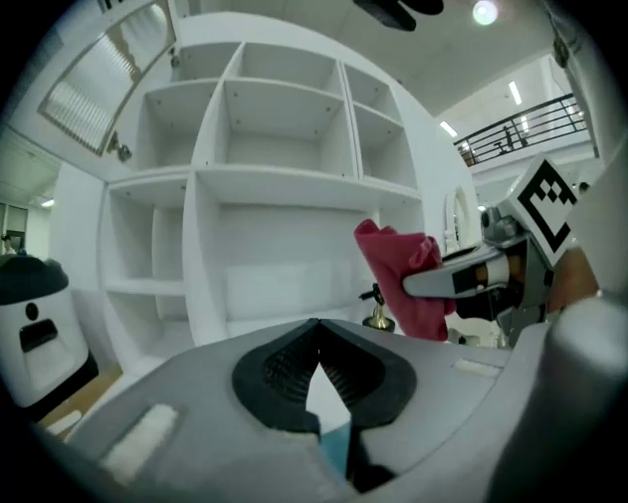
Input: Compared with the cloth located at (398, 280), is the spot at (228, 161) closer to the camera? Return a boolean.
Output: false
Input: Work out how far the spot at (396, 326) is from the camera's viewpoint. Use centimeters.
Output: 52.2 centimeters, roughly.
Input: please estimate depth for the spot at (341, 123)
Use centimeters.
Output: 39.2 centimeters.
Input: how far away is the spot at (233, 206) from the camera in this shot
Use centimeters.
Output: The depth is 48.8 centimeters.
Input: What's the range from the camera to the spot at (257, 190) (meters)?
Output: I'd estimate 0.393 meters.
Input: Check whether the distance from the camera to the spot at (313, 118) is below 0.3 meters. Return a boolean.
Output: false
